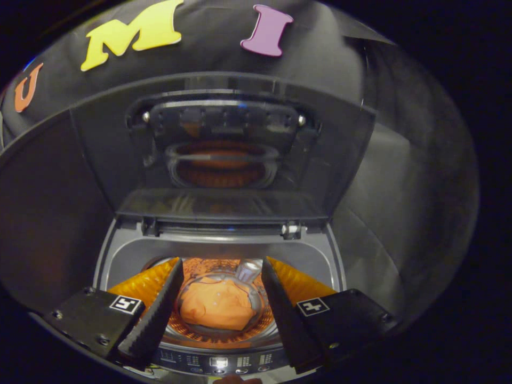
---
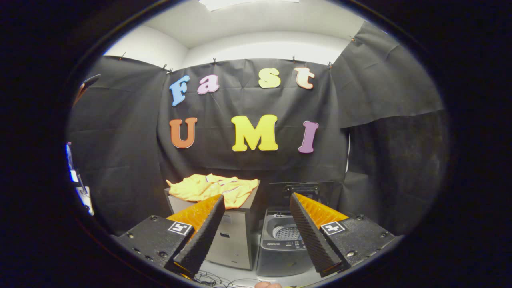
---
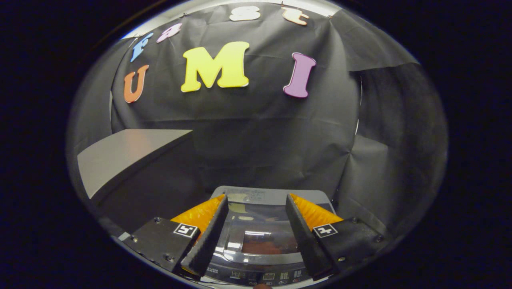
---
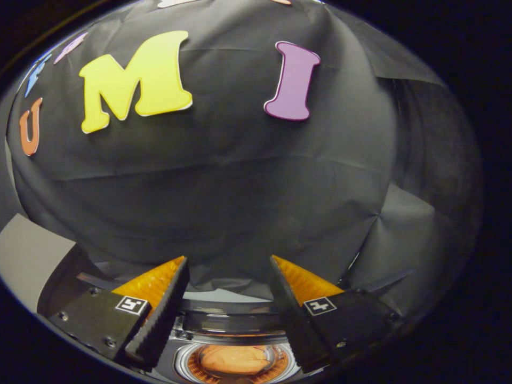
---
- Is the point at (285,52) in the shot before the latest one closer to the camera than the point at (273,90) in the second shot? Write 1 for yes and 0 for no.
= 1
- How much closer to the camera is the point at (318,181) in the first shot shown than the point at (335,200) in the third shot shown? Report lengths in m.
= 0.303
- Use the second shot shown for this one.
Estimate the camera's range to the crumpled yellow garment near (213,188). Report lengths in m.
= 0.504
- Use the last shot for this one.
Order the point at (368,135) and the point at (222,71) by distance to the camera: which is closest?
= point at (222,71)
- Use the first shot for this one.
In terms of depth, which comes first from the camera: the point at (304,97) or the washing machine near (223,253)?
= point at (304,97)
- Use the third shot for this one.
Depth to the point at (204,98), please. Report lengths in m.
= 0.455
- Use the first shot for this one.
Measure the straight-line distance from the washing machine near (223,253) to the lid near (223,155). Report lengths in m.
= 0.185
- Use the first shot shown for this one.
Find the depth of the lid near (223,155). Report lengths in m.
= 0.192
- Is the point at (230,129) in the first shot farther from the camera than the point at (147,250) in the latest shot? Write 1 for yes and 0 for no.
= 0
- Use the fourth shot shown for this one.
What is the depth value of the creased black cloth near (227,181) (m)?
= 0.481
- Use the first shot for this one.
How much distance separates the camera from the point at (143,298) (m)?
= 0.065
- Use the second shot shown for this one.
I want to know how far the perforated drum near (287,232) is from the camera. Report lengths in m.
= 0.583
